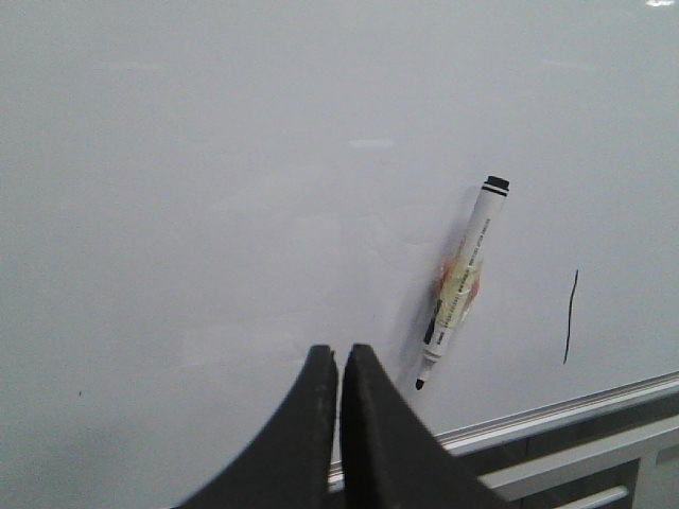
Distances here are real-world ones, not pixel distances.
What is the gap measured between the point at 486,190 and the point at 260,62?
155 mm

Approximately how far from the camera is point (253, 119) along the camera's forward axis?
26.7 centimetres

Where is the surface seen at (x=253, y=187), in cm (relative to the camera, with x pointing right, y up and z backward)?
(-4.6, 2.5, -27.6)

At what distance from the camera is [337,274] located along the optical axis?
30.6cm

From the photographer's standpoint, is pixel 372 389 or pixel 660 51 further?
pixel 660 51

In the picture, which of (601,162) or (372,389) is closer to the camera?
(372,389)

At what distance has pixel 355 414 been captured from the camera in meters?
0.086

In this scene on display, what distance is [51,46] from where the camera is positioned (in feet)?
0.760

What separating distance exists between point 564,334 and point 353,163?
0.211 m

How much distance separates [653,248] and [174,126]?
0.346m

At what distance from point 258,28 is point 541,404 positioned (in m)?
0.326

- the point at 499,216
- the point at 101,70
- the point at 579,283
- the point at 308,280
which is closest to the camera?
the point at 101,70

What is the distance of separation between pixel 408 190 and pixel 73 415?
0.218 meters

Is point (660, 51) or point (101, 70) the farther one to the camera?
point (660, 51)

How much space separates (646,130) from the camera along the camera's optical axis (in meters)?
0.361

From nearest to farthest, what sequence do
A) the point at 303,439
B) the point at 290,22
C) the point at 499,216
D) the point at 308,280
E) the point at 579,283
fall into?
the point at 303,439 < the point at 290,22 < the point at 308,280 < the point at 499,216 < the point at 579,283

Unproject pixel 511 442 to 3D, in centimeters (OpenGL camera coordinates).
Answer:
(12.6, -15.4, -38.9)

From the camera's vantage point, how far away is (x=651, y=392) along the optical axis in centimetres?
43.2

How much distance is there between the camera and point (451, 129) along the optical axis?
0.308 m

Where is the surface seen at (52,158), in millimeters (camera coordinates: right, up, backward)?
(-132, 34, -242)

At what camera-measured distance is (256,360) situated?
30.2 centimetres

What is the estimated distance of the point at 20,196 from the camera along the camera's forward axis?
24.1 centimetres

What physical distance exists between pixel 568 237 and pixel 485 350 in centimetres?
9.6
